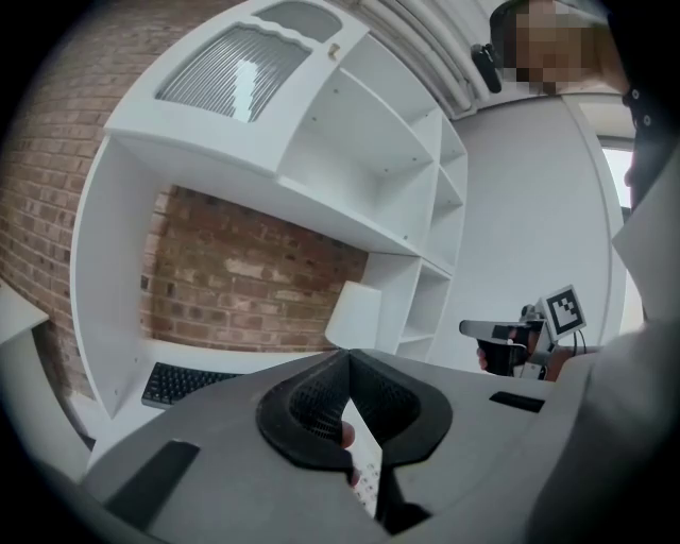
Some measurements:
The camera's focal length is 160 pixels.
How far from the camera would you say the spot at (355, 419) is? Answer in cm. 38.0 centimetres
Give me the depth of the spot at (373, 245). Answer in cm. 49.4 centimetres
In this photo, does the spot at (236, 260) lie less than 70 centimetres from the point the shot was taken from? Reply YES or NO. YES
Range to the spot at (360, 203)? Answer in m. 0.579 metres
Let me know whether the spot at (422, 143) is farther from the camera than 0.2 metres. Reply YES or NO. YES
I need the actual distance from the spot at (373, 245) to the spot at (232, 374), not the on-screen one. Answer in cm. 57.7 centimetres
